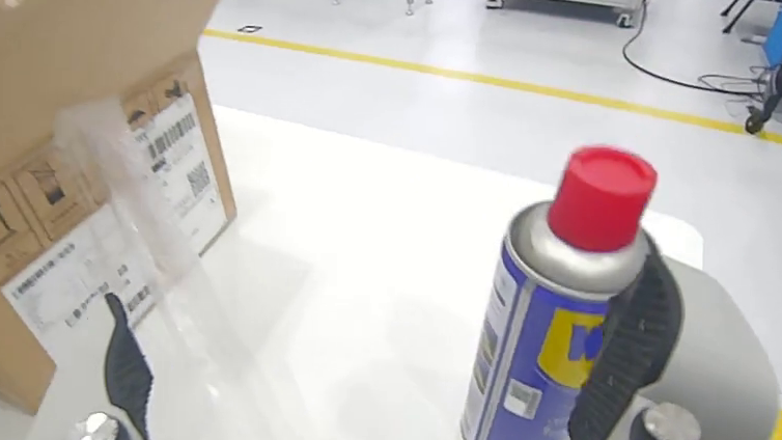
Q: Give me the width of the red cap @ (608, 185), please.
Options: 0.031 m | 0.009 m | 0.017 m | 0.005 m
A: 0.031 m
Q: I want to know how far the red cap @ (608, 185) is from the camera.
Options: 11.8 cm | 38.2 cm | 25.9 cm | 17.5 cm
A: 17.5 cm
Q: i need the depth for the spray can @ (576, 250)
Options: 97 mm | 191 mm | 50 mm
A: 191 mm
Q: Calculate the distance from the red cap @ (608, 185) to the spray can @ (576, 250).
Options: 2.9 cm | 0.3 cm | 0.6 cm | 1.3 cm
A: 2.9 cm
